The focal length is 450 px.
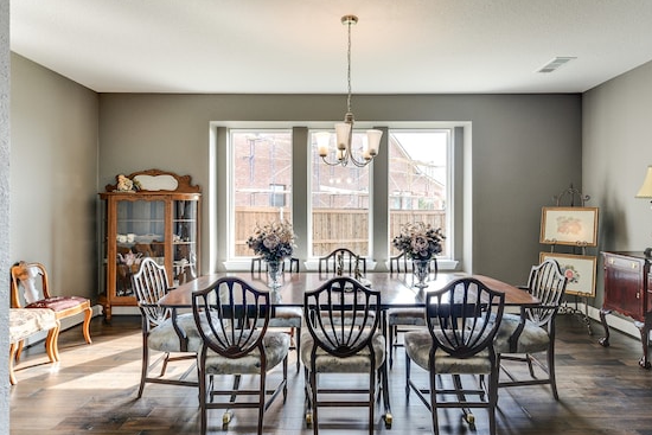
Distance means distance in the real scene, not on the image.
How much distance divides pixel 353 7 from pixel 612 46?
2.37 meters

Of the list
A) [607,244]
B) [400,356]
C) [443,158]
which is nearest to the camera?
[400,356]

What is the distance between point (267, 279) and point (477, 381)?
1832 millimetres

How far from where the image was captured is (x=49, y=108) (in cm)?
465

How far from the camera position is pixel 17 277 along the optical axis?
403cm

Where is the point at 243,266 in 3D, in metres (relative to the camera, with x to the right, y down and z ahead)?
(-1.03, 0.61, 5.72)

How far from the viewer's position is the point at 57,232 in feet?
15.7

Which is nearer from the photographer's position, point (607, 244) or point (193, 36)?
point (193, 36)

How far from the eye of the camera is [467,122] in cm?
552

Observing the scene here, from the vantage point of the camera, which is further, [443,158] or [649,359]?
[443,158]

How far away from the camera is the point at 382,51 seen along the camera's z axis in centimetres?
397

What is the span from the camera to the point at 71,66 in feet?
14.9

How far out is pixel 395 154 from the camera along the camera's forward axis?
5811mm

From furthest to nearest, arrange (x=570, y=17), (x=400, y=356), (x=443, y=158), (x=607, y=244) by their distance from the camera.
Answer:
(x=443, y=158) > (x=607, y=244) > (x=400, y=356) > (x=570, y=17)

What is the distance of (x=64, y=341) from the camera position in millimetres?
4443

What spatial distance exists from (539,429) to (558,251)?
131 inches

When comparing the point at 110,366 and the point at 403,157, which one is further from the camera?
the point at 403,157

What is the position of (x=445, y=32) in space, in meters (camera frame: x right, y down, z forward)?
(0.93, -1.45, 3.54)

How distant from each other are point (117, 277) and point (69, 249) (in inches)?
22.7

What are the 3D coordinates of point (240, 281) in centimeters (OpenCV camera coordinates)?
(-47, 35, 251)

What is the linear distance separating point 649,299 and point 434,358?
7.32 ft

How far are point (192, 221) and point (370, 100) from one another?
255 cm

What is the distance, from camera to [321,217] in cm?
583
